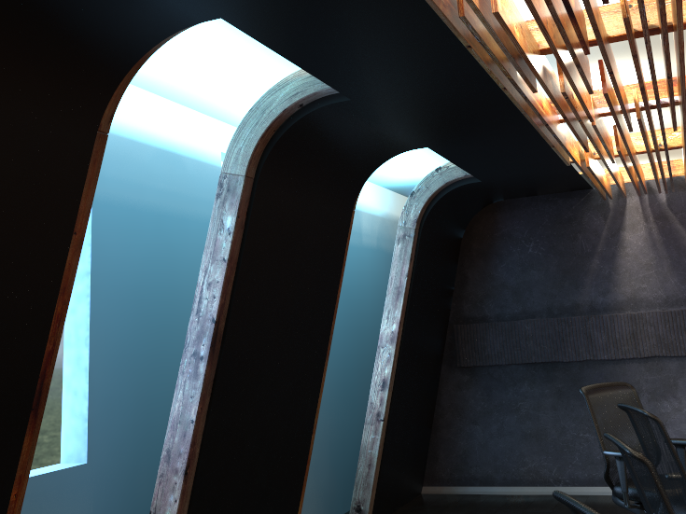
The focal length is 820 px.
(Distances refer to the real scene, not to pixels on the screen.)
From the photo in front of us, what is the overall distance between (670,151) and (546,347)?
9.36 ft

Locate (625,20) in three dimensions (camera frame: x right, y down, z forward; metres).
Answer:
(1.21, -1.00, 3.38)

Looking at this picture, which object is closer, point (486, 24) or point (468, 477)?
point (486, 24)

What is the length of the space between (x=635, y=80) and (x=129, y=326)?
14.3 feet

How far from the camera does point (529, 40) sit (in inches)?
155

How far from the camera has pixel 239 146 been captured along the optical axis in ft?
16.1

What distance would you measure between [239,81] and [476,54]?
265cm

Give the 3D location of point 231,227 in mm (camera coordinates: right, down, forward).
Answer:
(-661, -178, 4886)

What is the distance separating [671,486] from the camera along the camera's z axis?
457 centimetres

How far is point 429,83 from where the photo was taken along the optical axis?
453cm

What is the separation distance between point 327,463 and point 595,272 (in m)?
3.38

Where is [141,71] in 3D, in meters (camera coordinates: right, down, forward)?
(-1.41, -1.28, 5.58)

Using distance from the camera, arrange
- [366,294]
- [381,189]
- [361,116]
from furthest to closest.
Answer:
[381,189]
[366,294]
[361,116]

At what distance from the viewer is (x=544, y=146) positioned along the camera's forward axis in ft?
21.1

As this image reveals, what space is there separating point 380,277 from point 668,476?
600 cm

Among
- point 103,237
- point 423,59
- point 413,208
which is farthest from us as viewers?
point 413,208

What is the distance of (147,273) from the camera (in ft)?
19.4

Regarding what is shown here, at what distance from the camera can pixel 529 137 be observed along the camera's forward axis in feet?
19.9

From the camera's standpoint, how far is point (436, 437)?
9420mm

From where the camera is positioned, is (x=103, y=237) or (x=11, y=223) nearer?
(x=11, y=223)

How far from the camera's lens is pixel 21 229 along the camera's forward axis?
3324 mm

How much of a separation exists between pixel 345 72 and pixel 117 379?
2633 mm
